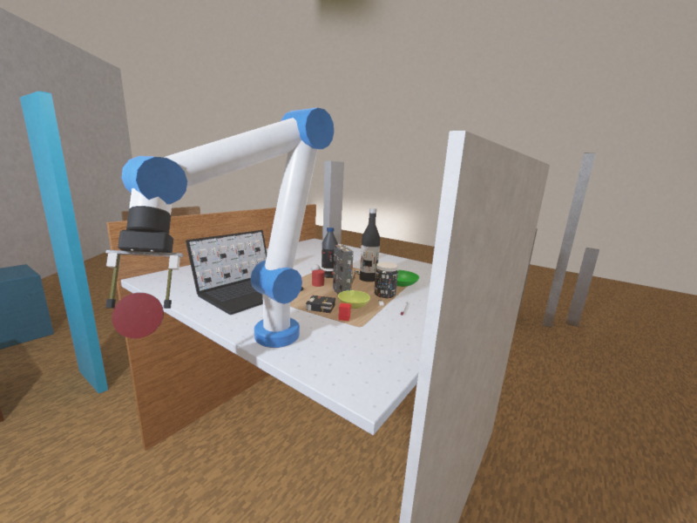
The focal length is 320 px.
I need to know which is nearer the camera, the coaster at pixel (138,315) or the laptop at pixel (227,269).
Looks like the coaster.
which is deeper the spot at (165,491) or the spot at (62,368)
Probably the spot at (62,368).
What's the depth of the box at pixel (342,268) in this frame? [meters] Roughly is fine.
Approximately 1.12 m.
farther from camera: the spot at (407,275) than the jar at pixel (386,280)? (yes/no)
Yes.
Distance of the spot at (165,491) relative to the coaster at pixel (138,315)? [meters] Roughly is fine.
approx 1.11 m
